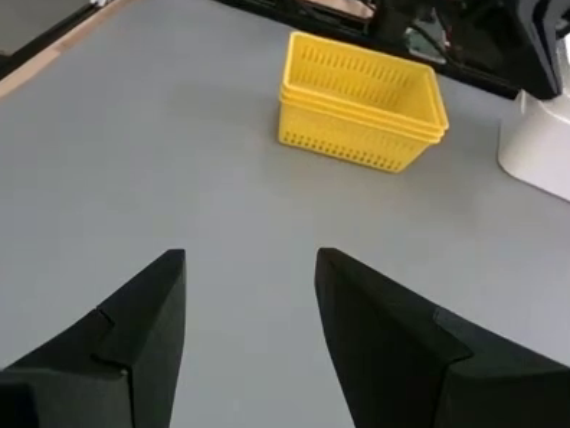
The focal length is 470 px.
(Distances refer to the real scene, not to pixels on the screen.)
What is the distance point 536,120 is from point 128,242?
383 millimetres

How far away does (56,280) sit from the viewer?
30.2cm

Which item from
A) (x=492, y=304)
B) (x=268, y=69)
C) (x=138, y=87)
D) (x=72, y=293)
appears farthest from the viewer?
(x=268, y=69)

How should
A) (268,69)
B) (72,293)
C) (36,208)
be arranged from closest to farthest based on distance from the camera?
(72,293) → (36,208) → (268,69)

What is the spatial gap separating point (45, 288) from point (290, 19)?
0.507 m

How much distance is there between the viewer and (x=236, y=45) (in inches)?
22.93

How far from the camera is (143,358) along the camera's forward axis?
0.063 m

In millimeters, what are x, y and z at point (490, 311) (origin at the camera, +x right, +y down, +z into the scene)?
(158, 76, 395)

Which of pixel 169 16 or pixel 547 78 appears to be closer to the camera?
pixel 547 78

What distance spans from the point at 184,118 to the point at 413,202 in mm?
234

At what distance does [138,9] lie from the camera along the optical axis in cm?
58.3

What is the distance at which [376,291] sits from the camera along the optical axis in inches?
3.41

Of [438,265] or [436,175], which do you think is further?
[436,175]

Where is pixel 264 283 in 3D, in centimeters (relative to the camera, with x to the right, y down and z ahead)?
(-1.7, 5.1, 35.1)

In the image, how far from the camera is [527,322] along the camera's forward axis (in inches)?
15.65

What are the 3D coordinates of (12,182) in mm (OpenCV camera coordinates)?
(-216, -25, 345)

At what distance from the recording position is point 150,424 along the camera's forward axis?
0.229ft

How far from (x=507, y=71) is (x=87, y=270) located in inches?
12.41

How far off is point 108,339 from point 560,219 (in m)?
0.528

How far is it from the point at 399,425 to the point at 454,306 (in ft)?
1.090

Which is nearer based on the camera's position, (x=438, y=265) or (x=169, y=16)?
(x=438, y=265)

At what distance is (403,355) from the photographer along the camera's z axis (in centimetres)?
7.5

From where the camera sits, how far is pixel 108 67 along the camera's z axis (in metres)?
0.482
